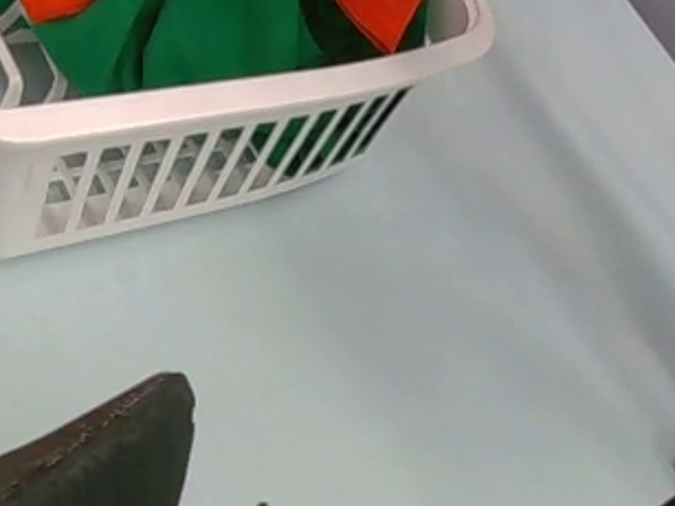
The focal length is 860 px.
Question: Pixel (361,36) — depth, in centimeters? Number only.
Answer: 55

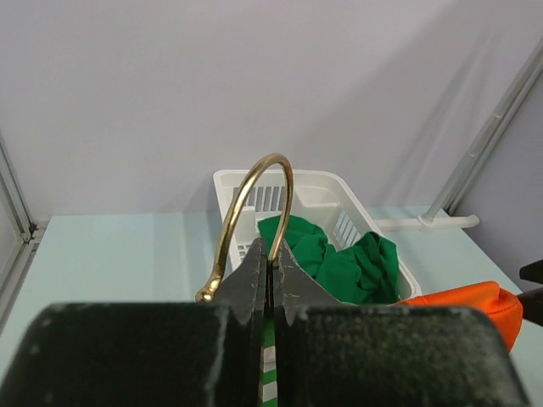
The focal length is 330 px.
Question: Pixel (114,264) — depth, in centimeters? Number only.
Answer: 68

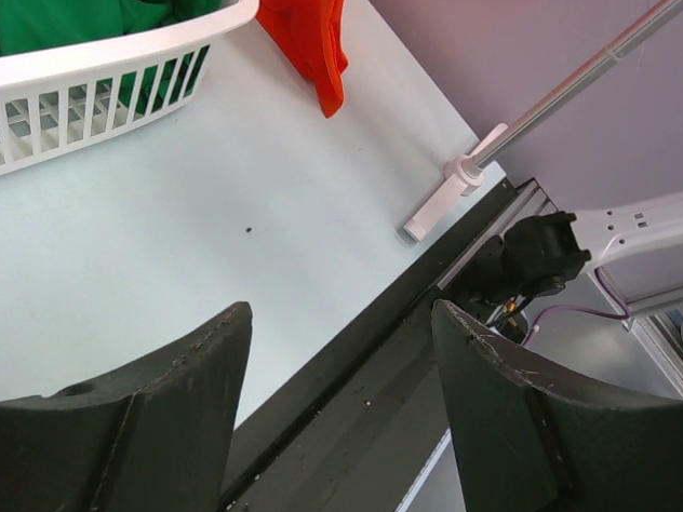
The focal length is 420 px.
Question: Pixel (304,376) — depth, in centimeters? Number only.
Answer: 41

